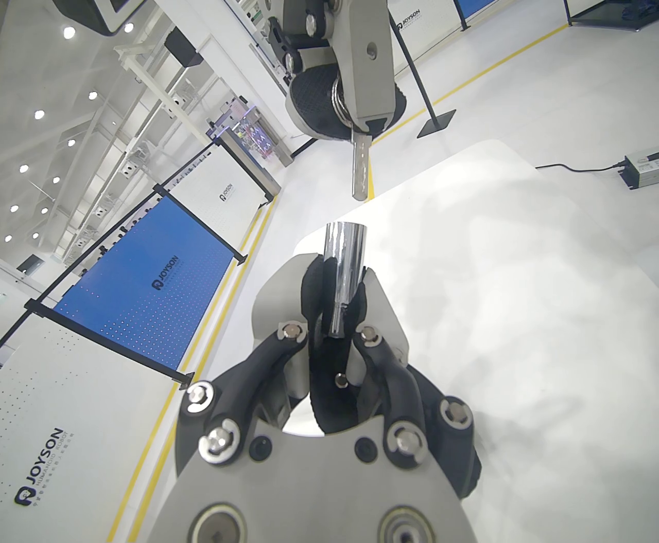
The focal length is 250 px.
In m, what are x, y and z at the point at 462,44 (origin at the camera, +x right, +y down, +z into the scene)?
(2.016, -3.169, 3.097)

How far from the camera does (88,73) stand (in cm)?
379.6

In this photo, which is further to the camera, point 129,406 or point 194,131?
point 194,131

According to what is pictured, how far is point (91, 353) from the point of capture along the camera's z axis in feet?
5.40

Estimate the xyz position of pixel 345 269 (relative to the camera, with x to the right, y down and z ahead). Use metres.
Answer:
(0.013, -0.003, 0.105)

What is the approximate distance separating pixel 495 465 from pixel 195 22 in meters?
5.75

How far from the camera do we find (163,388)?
201.7 centimetres

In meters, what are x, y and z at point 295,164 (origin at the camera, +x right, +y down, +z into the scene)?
(-0.367, -2.088, 4.593)

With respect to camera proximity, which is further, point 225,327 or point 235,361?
point 225,327

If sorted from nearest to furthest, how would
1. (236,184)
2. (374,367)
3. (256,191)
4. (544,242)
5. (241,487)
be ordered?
1. (241,487)
2. (374,367)
3. (544,242)
4. (236,184)
5. (256,191)

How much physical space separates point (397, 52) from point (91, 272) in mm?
5254

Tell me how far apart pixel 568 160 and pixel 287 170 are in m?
4.28

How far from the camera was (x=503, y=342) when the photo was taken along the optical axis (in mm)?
290

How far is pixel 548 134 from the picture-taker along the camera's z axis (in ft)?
4.18

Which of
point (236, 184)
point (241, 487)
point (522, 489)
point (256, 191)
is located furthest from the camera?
point (256, 191)

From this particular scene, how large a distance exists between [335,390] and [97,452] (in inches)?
92.45

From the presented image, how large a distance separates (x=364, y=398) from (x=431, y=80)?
403.5 cm

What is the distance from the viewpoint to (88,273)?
1734mm

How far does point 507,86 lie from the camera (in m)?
1.81

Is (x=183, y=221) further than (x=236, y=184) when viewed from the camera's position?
No

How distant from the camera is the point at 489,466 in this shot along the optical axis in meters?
0.23

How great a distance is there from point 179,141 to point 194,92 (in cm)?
99.8

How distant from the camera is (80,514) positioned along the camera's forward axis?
51.46 inches
